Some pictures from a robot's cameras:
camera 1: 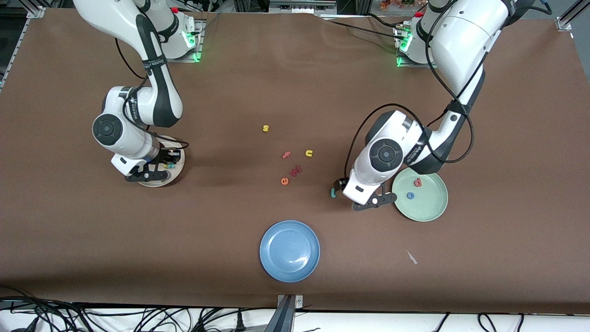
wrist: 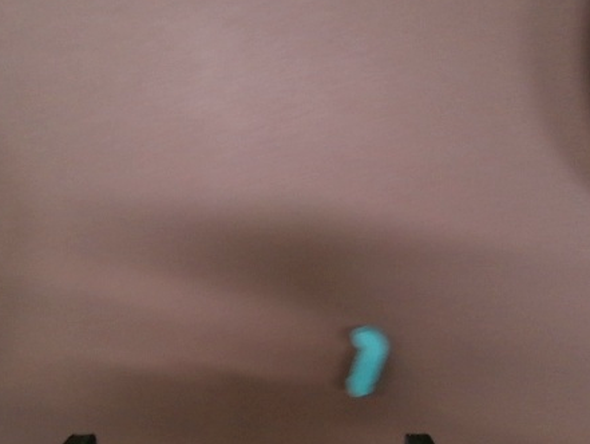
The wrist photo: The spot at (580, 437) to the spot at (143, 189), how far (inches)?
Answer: ~9.9 in
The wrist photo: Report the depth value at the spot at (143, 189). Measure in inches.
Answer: ~9.4 in
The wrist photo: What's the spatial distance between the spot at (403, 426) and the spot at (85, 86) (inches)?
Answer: ~8.8 in
